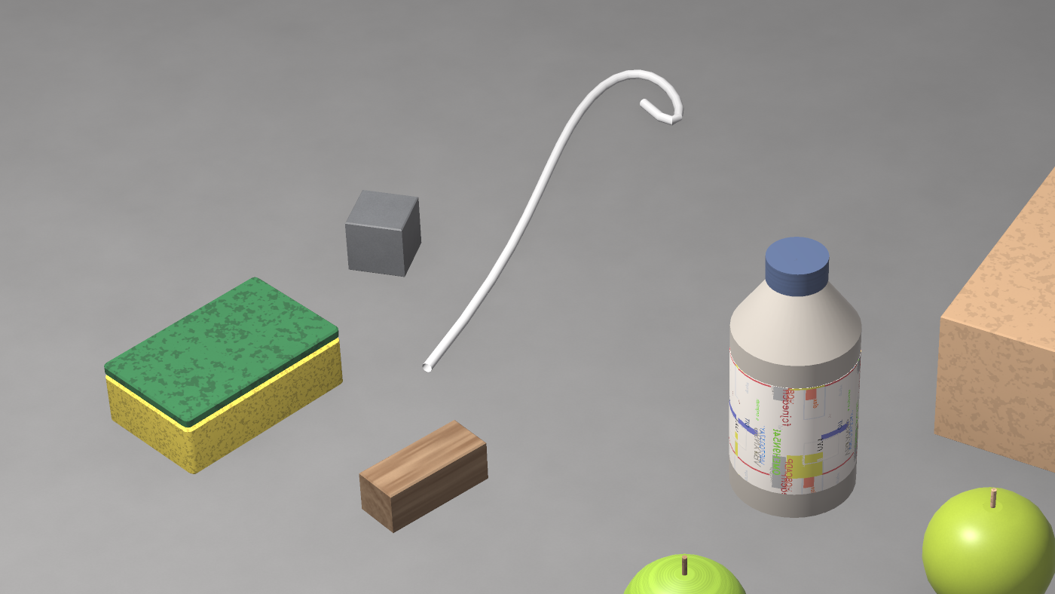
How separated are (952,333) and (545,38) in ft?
1.429

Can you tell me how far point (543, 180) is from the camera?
1.821m

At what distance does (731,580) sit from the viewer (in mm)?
1489

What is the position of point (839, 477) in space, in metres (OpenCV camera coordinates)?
(0.152, 0.088, 1.590)

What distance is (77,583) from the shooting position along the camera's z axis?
1574mm

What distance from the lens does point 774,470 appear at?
1580mm

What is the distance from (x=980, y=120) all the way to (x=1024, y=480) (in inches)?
12.48

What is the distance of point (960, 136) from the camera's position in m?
1.851

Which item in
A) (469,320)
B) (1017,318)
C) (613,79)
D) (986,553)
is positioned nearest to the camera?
(986,553)

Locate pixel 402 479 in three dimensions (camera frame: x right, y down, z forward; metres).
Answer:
(-0.061, 0.089, 1.590)

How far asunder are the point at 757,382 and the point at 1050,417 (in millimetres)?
154

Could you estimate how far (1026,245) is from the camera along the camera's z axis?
64.58 inches

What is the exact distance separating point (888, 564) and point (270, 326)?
34.2 centimetres

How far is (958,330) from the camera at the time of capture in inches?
62.82

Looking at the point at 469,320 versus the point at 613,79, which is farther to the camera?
the point at 613,79

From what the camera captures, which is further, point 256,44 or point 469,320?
point 256,44

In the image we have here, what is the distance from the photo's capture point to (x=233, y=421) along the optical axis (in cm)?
163.7

